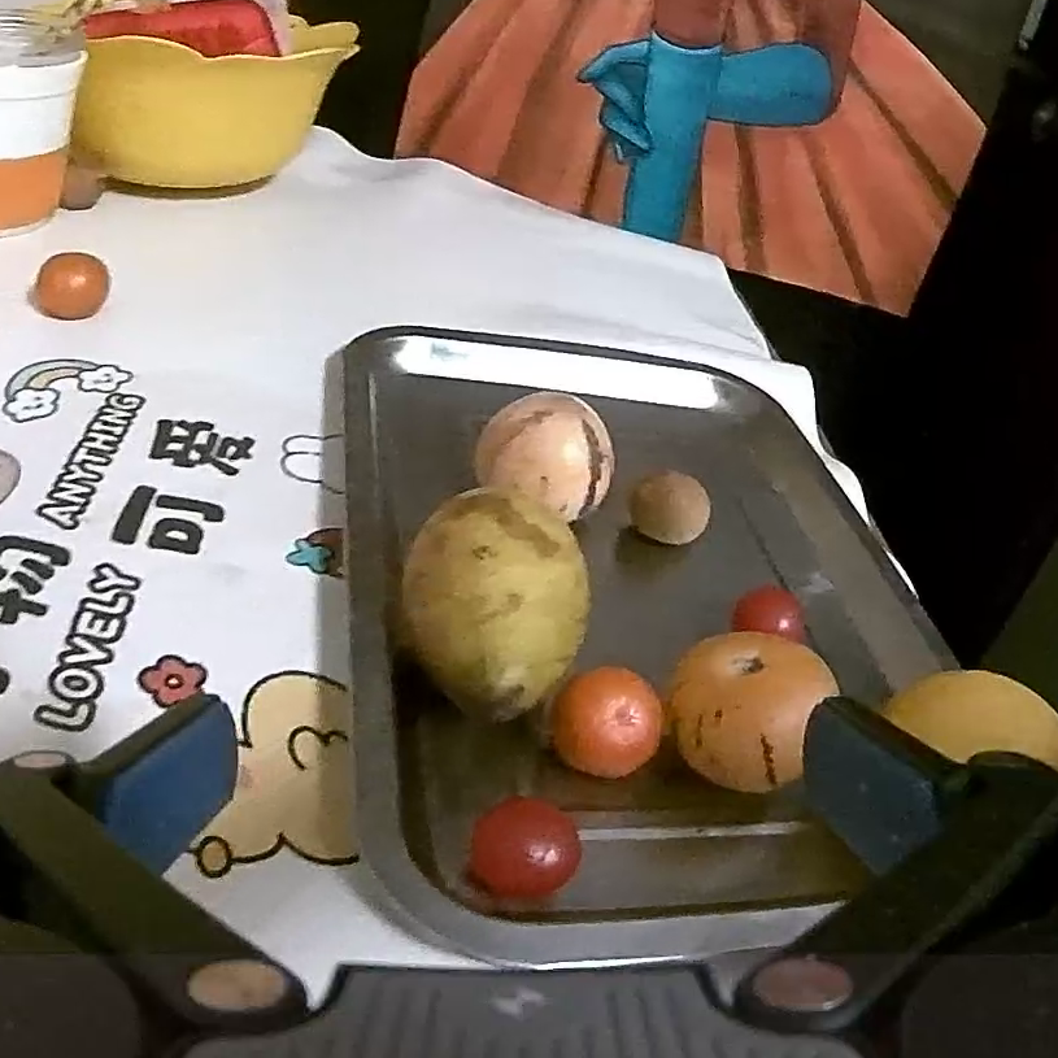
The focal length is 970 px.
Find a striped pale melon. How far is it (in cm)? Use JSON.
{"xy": [543, 453], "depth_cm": 32.2}
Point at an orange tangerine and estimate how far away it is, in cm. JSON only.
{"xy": [606, 721], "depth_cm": 23.9}
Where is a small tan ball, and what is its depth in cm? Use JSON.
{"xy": [669, 506], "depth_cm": 34.2}
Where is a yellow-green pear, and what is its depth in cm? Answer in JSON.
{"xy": [493, 597], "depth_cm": 23.5}
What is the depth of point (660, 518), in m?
0.34
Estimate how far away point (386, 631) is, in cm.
26.0
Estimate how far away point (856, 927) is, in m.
0.07
